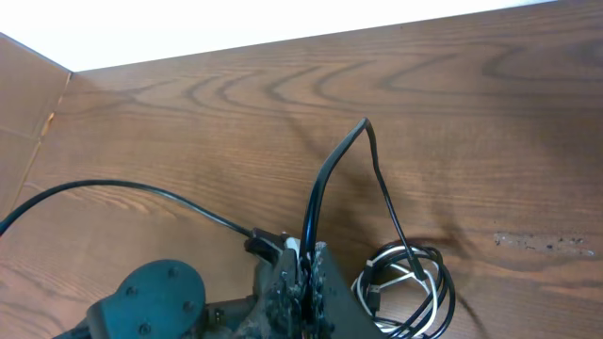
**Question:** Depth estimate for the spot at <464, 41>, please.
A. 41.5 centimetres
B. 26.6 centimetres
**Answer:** A. 41.5 centimetres

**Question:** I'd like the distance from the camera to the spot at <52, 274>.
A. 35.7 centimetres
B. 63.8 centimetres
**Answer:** B. 63.8 centimetres

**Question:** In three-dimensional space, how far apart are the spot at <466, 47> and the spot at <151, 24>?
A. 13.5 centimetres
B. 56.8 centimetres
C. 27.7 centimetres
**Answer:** B. 56.8 centimetres

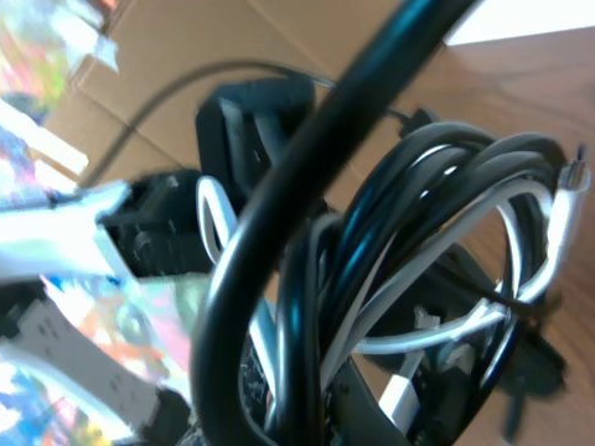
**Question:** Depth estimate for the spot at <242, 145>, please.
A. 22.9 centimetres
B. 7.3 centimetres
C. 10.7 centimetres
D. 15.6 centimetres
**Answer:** A. 22.9 centimetres

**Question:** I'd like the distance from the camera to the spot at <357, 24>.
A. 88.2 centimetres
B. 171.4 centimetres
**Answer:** A. 88.2 centimetres

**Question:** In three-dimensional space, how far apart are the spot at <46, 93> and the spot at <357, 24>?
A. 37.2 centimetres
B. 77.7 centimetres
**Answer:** B. 77.7 centimetres

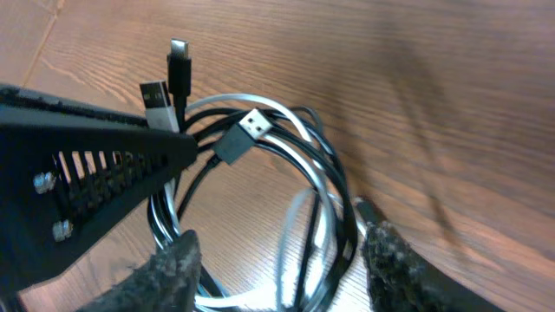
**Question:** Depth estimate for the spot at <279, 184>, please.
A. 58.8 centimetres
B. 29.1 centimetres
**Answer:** B. 29.1 centimetres

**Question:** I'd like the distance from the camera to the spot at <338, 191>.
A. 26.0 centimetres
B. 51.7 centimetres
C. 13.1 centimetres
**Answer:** C. 13.1 centimetres

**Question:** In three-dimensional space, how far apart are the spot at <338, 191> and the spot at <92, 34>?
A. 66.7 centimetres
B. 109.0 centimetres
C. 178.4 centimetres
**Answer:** A. 66.7 centimetres

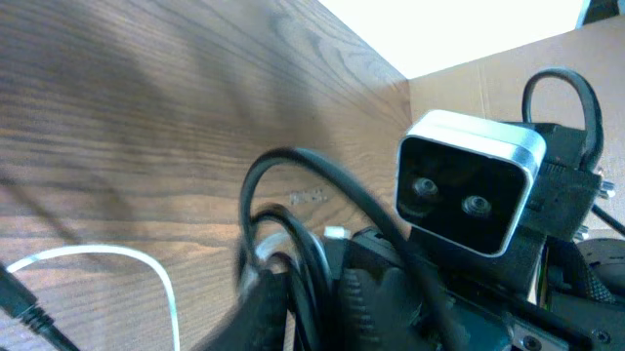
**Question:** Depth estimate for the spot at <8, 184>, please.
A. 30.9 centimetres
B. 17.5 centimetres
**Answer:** B. 17.5 centimetres

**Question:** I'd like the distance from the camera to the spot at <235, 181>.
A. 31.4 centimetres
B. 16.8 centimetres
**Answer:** A. 31.4 centimetres

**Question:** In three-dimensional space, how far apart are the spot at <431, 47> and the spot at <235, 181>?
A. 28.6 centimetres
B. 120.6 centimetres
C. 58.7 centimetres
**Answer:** C. 58.7 centimetres

